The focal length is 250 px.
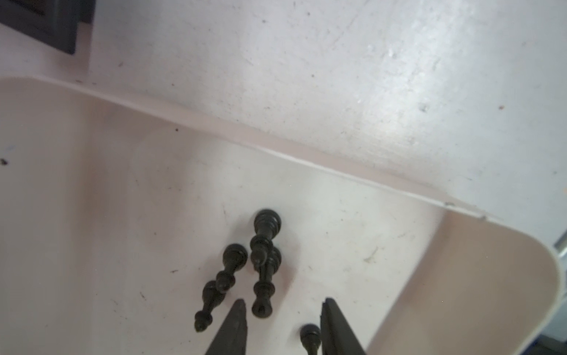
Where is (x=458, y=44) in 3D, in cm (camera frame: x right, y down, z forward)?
(6.5, -4.6, 9.1)

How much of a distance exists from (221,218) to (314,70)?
0.244 feet

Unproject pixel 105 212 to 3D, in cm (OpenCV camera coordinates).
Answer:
(-8.8, 1.6, 12.1)

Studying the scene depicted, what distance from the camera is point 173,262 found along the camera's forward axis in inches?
5.06

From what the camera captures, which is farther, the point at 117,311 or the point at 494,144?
the point at 117,311

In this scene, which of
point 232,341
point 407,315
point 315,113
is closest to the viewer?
point 232,341

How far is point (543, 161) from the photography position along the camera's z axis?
0.104 meters

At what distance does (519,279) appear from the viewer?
0.276 feet

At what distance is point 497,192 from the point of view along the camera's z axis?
0.360 feet

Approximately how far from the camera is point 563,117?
0.322 ft

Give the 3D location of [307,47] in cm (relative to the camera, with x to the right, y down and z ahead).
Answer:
(0.9, -4.6, 9.4)

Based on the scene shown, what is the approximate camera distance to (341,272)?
4.93 inches

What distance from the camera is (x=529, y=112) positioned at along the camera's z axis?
0.098 m

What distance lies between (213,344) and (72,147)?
9.3cm

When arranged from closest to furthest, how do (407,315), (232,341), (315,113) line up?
1. (232,341)
2. (315,113)
3. (407,315)

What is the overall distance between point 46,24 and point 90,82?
0.027m

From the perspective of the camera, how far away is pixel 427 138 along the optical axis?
0.103 meters

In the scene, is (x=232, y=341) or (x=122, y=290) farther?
(x=122, y=290)

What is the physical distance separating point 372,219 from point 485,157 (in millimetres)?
52

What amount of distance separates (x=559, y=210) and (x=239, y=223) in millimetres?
146

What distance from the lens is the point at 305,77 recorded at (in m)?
0.098

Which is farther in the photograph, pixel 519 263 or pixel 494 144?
pixel 494 144

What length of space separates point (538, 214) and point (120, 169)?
191 millimetres
